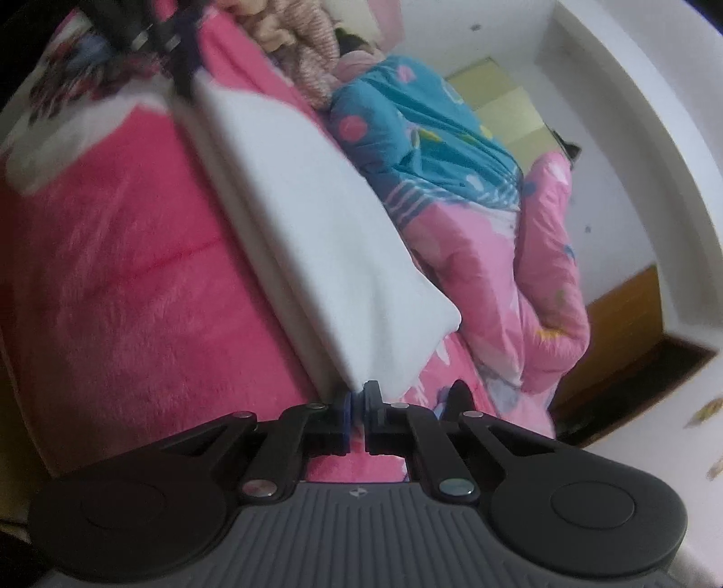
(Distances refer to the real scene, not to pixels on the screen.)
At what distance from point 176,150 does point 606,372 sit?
9.963ft

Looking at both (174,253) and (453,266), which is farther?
(453,266)

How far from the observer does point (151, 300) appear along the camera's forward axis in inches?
4.48

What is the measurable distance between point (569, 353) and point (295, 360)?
845mm

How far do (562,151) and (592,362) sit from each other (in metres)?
1.641

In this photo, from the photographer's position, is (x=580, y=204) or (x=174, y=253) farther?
(x=580, y=204)

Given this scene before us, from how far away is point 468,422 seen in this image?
0.082 meters

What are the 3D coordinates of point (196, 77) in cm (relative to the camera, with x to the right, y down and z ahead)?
(-9.7, -13.8, 14.8)

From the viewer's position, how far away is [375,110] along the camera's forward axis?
61.6 cm

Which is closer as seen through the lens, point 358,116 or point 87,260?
point 87,260

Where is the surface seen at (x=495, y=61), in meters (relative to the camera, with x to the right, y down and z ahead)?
(1.084, -1.944, 1.944)

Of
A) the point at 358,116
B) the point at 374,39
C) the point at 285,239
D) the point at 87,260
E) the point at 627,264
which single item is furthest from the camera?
the point at 627,264

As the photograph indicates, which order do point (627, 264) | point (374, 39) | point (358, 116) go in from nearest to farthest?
point (358, 116), point (374, 39), point (627, 264)

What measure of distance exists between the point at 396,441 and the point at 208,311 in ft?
0.300

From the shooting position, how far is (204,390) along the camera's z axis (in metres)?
0.115

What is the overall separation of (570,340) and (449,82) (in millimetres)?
2240

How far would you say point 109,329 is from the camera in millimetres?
102

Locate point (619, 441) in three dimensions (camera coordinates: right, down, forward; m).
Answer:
(1.601, 0.819, 1.466)

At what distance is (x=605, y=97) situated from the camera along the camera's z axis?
1.920m

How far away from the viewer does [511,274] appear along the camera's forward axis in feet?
2.654

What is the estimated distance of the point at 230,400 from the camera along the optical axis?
0.121m

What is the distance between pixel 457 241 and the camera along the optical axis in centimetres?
63.6

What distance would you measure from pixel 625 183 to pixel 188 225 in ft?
10.331
